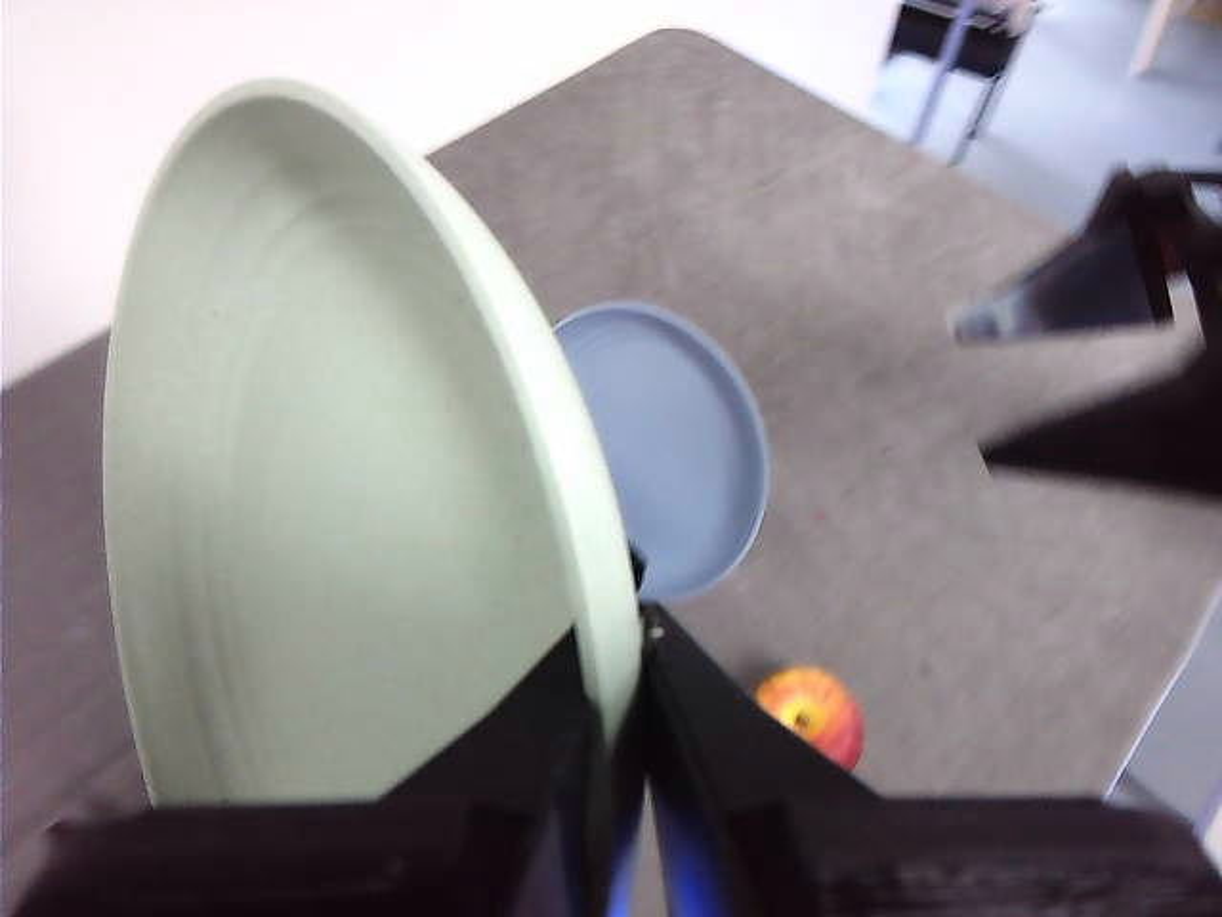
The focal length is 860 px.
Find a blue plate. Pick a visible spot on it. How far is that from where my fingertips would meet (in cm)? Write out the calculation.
Where the fingertips would meet: at (632, 668), depth: about 12.3 cm
Blue plate: at (669, 449), depth: about 56.6 cm
Forward = object depth - fingertip depth = 56.6 - 12.3 = 44.3 cm
Right of the fingertips: about 2.8 cm
Down from the fingertips: about -3.6 cm
Total distance = sqrt(forward^2 + right^2 + down^2) = sqrt(44.3^2 + 2.8^2 + (-3.6)^2) = 44.5 cm
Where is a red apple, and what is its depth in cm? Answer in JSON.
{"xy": [812, 713], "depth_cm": 51.2}
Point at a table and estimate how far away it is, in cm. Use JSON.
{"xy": [917, 518], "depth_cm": 67.0}
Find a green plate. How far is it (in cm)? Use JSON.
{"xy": [327, 497], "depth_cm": 18.7}
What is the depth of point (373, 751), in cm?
18.6
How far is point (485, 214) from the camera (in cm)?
83.6
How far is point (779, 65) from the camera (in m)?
1.282
